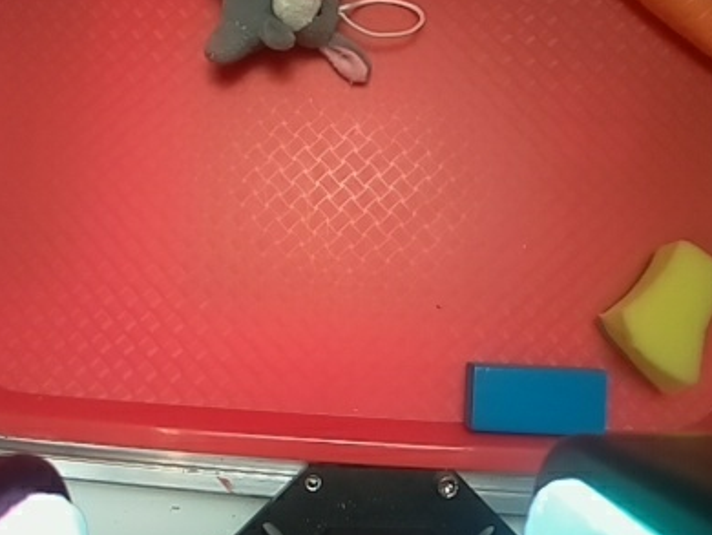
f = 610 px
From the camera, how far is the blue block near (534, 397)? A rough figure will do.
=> around 298 mm
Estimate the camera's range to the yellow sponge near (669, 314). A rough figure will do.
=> around 293 mm
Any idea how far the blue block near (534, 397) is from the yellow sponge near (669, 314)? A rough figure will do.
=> around 73 mm
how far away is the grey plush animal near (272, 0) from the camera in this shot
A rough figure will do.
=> around 289 mm
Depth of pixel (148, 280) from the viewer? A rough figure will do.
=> around 300 mm
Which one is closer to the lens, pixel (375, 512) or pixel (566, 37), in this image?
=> pixel (375, 512)
